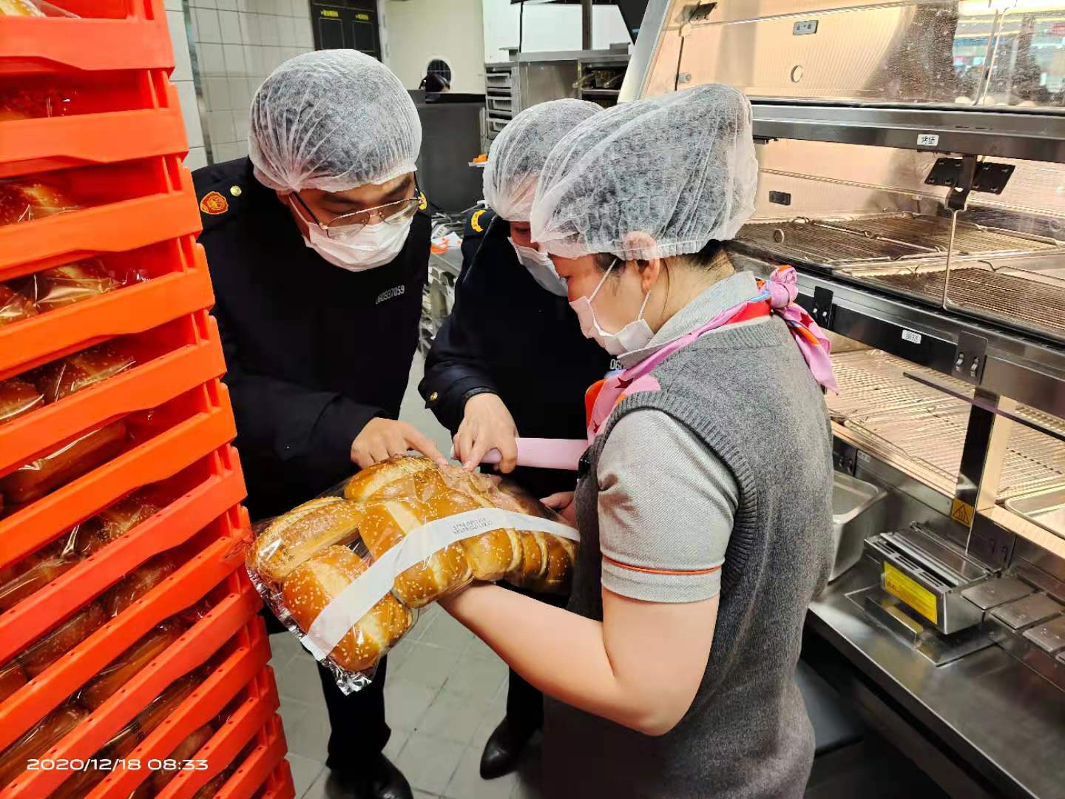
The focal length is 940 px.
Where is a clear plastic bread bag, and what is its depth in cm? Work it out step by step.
Position in the image: (399, 555)
Endpoints: (261, 593), (558, 517)
Size in the image = √((558 − 261)² + (593 − 517)²) = 307 px
Actual size ≈ 32.3 cm
Distance = focal length × actual size ÷ size in the image = 940 × 32.3 ÷ 307 = 98.9 cm
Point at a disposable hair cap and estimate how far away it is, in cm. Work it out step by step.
Position in the image: (651, 177)
Endpoints: (532, 224), (751, 138)
Size in the image = √((751 − 532)² + (224 − 138)²) = 235 px
Actual size ≈ 23.6 cm
Distance = focal length × actual size ÷ size in the image = 940 × 23.6 ÷ 235 = 94.4 cm
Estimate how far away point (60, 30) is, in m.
0.79
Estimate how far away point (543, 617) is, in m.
0.91
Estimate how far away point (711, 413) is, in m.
0.84
